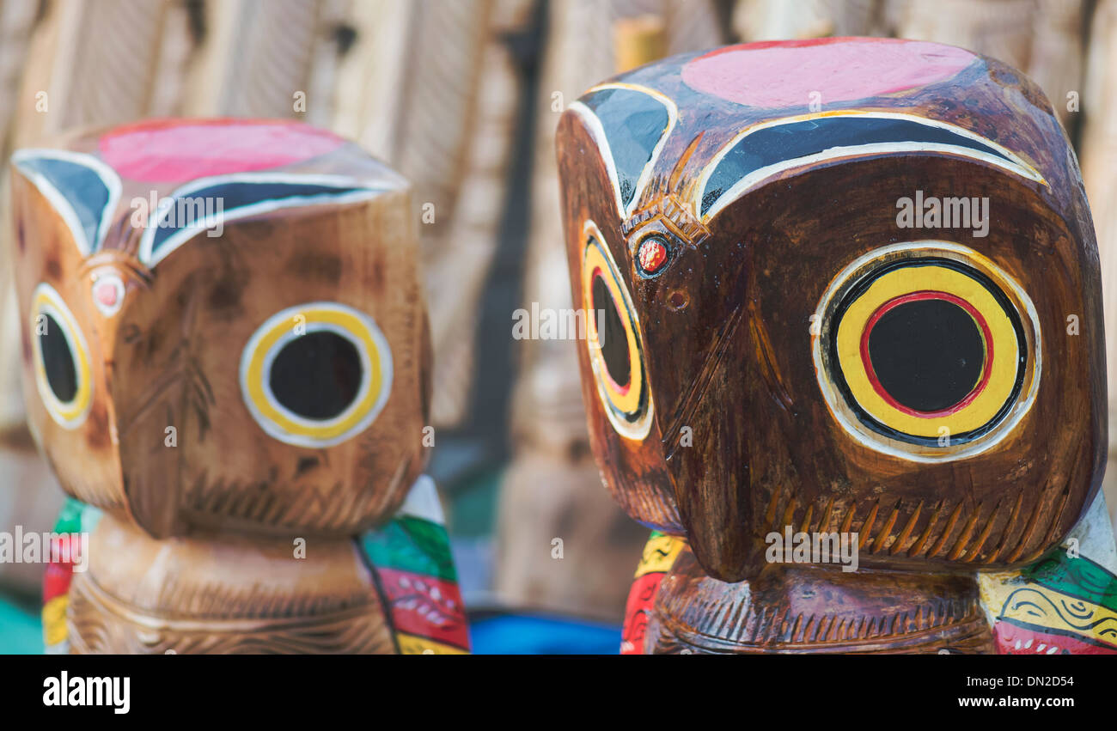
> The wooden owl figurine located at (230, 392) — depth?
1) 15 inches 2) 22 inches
1
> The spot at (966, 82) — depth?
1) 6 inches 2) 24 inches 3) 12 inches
3
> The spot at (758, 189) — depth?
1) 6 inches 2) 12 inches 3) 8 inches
2
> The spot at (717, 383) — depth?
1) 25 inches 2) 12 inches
2
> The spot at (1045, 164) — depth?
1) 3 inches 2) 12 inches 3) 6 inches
2
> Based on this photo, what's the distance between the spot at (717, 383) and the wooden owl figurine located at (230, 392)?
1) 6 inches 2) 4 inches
2
